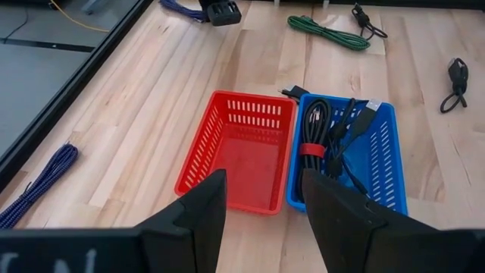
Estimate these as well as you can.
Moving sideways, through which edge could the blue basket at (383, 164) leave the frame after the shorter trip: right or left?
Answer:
right
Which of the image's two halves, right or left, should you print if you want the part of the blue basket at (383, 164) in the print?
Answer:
right
